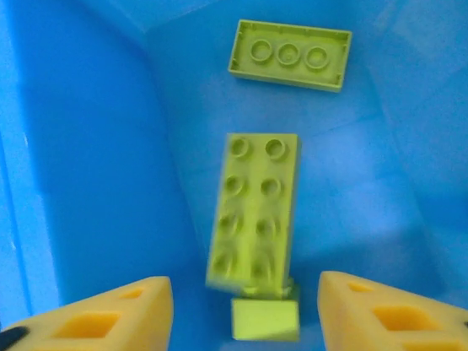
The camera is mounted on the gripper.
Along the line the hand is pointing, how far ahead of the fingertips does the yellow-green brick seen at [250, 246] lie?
4.1 centimeters
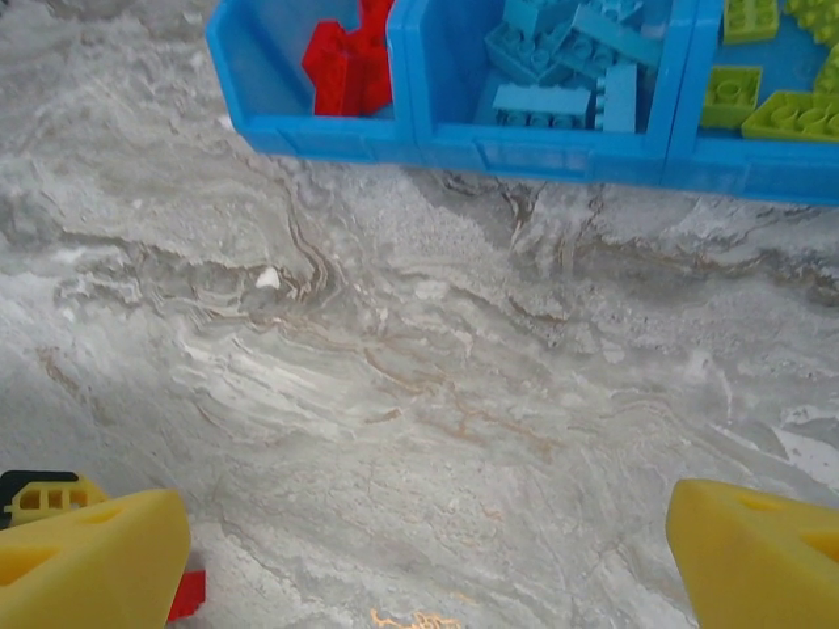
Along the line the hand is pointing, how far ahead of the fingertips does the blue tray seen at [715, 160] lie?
21.3 centimeters
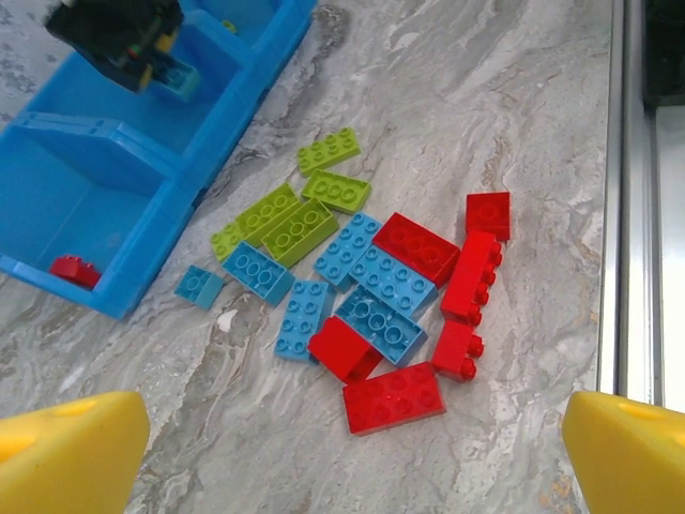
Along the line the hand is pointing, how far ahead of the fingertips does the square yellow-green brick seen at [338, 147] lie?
35.5 centimeters
